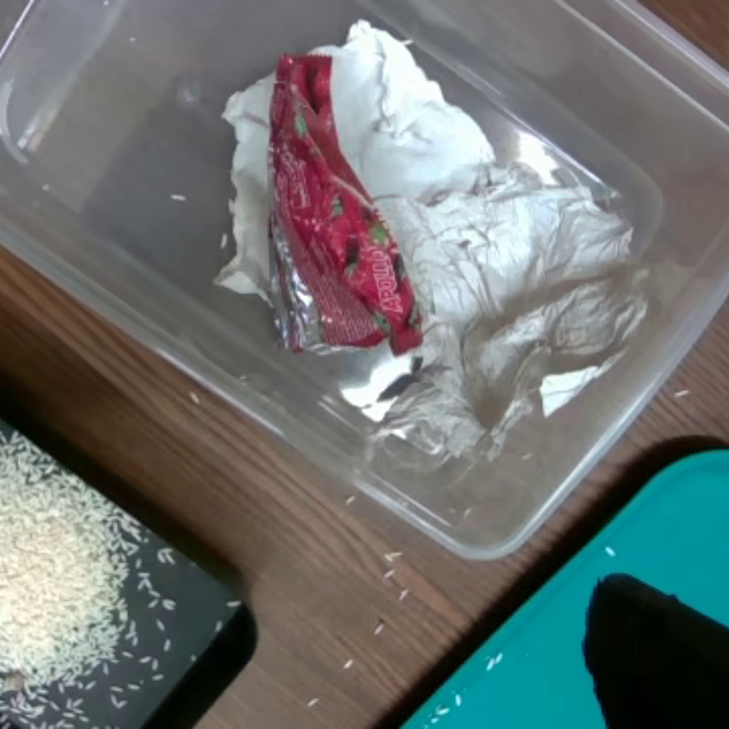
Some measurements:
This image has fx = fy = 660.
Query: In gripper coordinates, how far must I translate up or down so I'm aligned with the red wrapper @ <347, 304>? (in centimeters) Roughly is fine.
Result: Down 3 centimeters.
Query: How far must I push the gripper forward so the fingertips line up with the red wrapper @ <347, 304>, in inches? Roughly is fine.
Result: 8 inches.
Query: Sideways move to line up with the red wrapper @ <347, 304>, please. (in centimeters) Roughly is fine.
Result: Right 3 centimeters.
